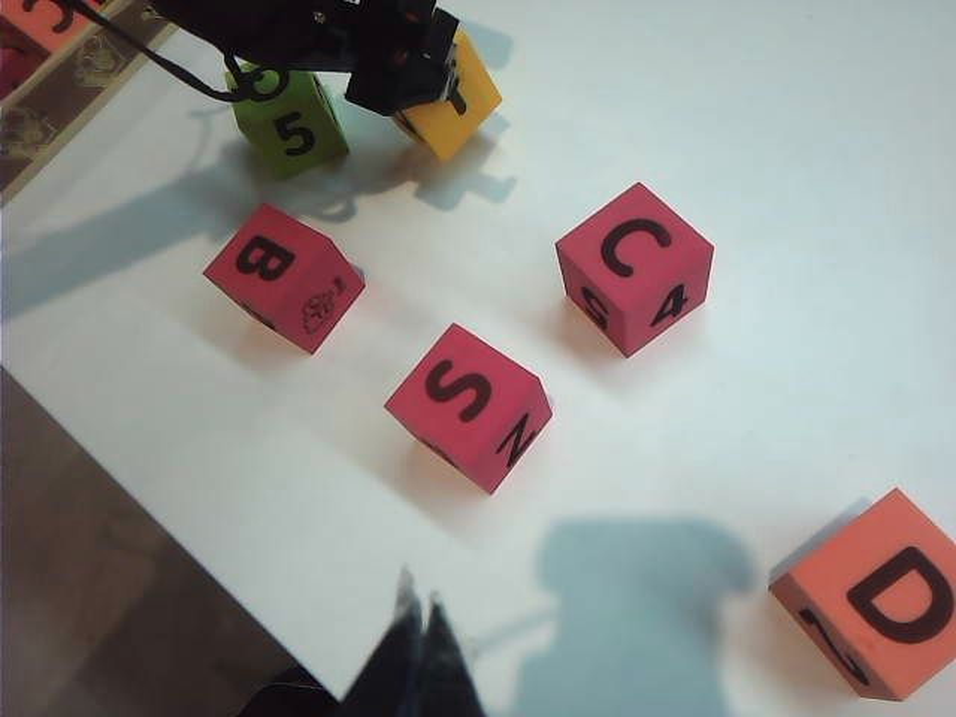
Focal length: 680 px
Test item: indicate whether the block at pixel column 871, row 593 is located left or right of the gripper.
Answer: right
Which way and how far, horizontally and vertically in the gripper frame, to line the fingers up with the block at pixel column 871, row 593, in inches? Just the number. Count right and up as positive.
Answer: [5.5, -4.3]
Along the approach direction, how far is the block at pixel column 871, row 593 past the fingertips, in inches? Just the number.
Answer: 3.8
